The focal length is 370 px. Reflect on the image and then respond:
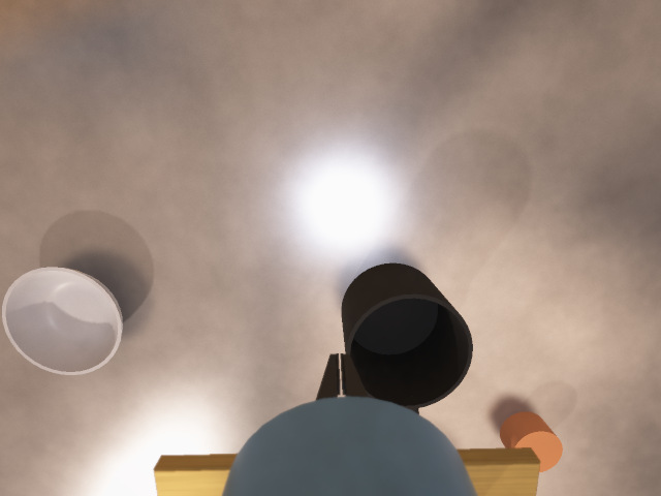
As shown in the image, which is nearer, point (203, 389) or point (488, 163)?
point (488, 163)

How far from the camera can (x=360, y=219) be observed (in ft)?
1.028

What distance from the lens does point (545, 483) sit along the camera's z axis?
1.249ft

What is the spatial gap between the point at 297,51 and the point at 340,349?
25.3 cm

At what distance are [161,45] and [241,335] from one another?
24.3 centimetres

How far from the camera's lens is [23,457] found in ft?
1.193

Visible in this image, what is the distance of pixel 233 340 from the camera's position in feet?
1.108

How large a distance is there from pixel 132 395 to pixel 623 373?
0.465m

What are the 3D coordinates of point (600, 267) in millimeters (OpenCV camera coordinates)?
(238, 17, 327)

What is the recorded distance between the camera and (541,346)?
13.55 inches

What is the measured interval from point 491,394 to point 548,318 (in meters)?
0.090

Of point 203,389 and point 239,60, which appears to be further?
point 203,389

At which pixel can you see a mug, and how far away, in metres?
(404, 337), 0.335 metres

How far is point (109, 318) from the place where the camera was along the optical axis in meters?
0.327

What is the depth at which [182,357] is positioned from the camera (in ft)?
1.119

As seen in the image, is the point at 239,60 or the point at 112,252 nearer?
the point at 239,60

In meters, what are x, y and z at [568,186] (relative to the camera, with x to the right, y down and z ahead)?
(0.199, -0.051, 0.310)

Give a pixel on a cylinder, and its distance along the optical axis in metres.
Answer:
[533, 436], 0.335 metres

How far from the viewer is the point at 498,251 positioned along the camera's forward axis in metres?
0.322

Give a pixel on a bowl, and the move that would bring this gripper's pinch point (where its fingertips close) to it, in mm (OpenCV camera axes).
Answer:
(62,320), offset (-240, 12, 151)
